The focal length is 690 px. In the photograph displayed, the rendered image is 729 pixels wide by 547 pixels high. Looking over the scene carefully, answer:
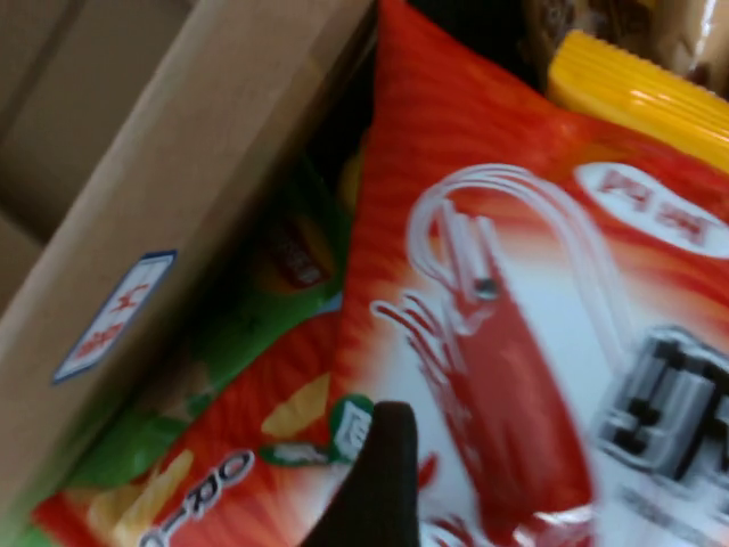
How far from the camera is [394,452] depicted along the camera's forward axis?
0.303 feet

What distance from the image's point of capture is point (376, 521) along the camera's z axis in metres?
0.077

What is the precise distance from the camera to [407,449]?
0.094m
